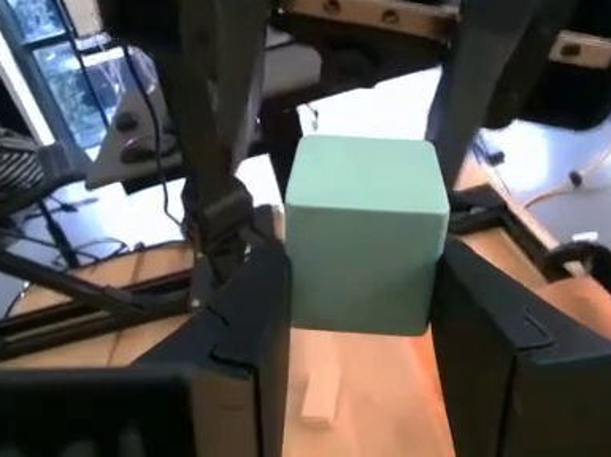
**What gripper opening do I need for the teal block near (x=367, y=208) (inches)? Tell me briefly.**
The true width of the teal block near (x=367, y=208) is 1.1 in.

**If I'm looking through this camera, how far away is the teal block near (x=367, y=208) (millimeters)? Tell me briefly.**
The teal block near (x=367, y=208) is at a depth of 90 mm.

